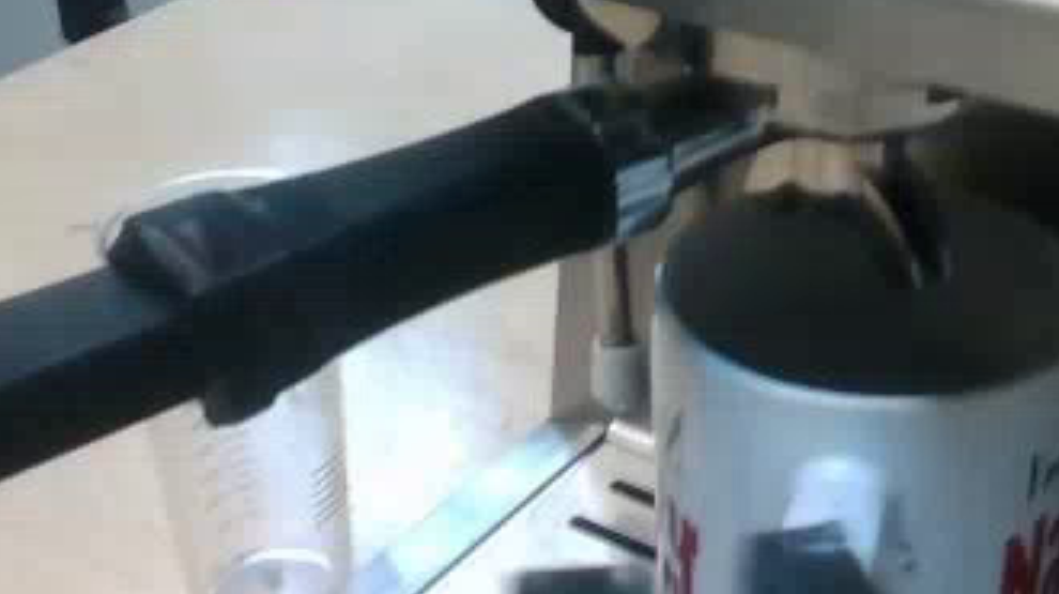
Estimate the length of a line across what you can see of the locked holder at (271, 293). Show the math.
Real size ≈ 2.7 cm
Opposite edges: (250, 188), (330, 360)
Size in the image = √((330 − 250)² + (360 − 188)²) = 190 px
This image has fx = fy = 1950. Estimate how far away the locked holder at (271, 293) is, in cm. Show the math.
Distance = focal length × real size / size in the image = 1950 × 2.7 / 190 = 27.7 cm
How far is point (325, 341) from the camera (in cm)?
28.1
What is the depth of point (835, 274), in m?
0.352
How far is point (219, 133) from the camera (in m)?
0.745
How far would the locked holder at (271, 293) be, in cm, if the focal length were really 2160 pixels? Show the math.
Distance = focal length × real size / size in the image = 2160 × 2.7 / 190 = 30.7 cm
